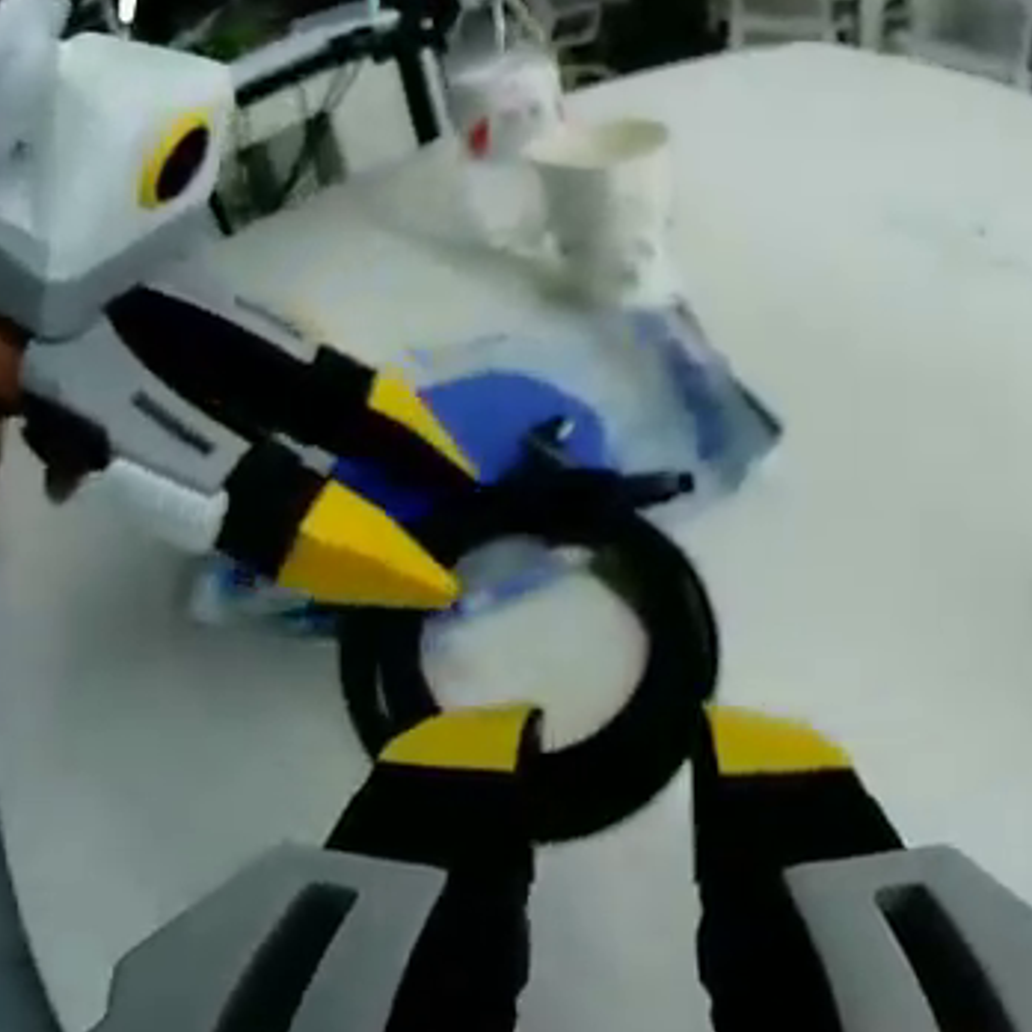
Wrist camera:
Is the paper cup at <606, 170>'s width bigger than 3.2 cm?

yes

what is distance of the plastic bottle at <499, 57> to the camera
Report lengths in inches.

11.1

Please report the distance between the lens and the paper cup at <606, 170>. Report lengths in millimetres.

243

